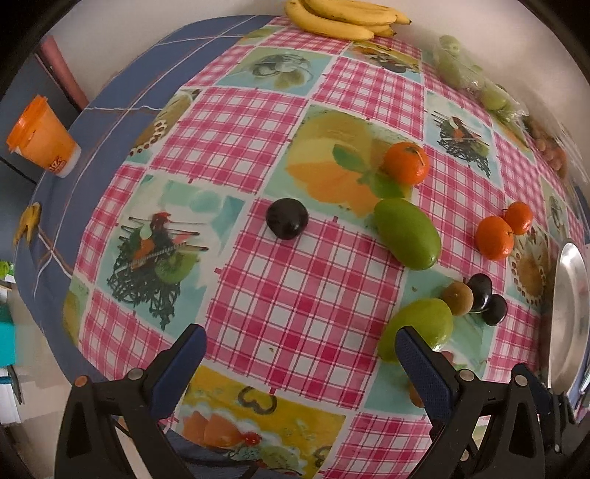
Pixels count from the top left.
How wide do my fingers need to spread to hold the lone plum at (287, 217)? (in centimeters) 2.7 centimeters wide.
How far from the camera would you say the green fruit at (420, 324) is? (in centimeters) 11.4 centimeters from the camera.
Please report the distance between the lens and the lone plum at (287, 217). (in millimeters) Estimated at 137 millimeters.
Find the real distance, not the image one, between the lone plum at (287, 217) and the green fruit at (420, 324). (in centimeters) Straight line: 10.3 centimeters.
